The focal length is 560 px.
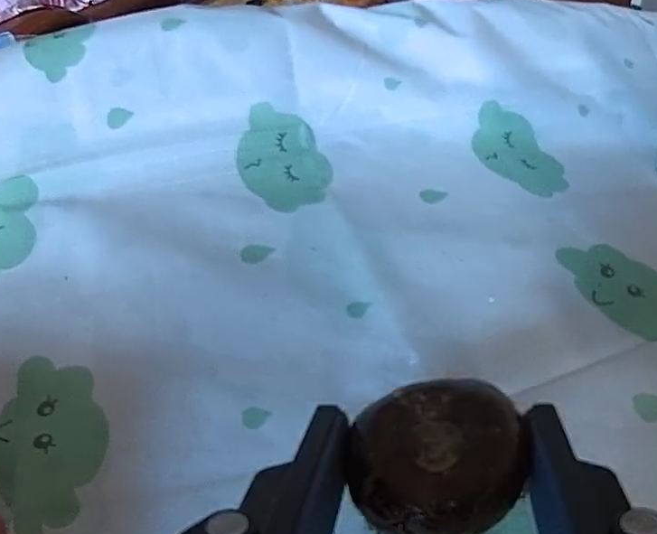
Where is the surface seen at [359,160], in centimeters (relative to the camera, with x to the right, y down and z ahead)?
(1.4, -5.2, 26.9)

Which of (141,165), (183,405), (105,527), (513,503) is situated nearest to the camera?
(513,503)

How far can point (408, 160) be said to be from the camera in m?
0.271

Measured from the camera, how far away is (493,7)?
303mm

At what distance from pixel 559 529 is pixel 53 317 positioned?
18.9cm

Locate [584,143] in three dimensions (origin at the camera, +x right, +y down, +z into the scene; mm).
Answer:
(143, -72, 285)

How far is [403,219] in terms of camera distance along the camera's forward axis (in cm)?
23.5

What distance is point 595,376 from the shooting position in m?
0.166

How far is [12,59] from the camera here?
25.5 cm

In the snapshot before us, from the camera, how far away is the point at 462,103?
281mm

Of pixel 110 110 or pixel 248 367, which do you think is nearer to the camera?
pixel 248 367

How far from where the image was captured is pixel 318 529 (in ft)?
0.289

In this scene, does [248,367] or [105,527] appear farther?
[248,367]

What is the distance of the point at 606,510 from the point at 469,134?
0.239 m

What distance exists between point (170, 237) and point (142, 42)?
0.117m

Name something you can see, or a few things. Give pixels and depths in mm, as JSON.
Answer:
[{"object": "dark brown round fruit", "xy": [439, 463], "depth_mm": 99}]

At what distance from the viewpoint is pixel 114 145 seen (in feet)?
0.845

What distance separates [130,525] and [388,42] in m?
0.260
